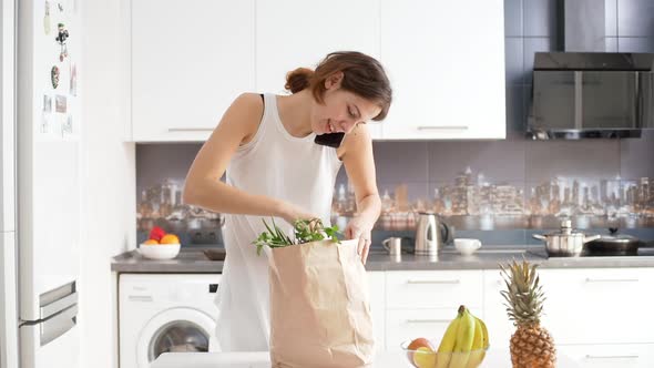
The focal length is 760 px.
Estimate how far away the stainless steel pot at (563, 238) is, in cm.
333.0
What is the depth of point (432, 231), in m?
3.537
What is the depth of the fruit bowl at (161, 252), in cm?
341.6
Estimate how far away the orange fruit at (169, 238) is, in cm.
348.6
